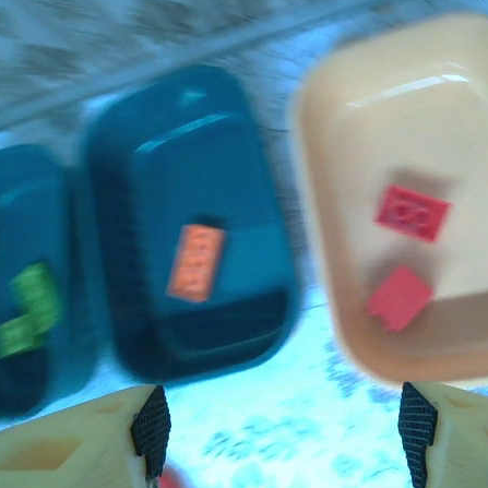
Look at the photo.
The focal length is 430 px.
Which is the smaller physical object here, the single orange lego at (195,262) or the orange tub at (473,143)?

The single orange lego.

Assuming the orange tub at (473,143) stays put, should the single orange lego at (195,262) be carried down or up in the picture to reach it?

Up.

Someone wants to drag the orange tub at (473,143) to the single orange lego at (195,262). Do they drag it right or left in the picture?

Left.

